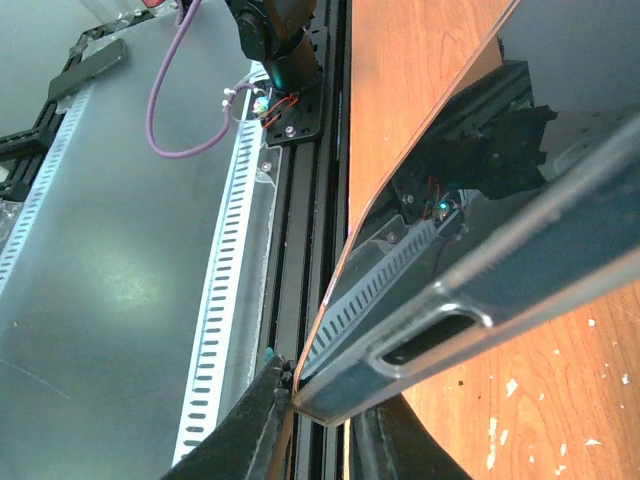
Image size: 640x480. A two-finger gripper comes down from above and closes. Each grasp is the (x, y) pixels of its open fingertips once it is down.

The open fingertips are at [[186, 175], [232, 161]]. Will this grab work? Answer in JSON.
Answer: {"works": false, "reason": "finger_hits_object"}

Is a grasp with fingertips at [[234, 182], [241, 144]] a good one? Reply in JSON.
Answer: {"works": false, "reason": "misses"}

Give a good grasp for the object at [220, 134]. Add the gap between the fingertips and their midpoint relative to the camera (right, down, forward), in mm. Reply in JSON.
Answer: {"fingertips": [[214, 131], [254, 122]], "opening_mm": 59, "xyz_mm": [-110, -143, 504]}

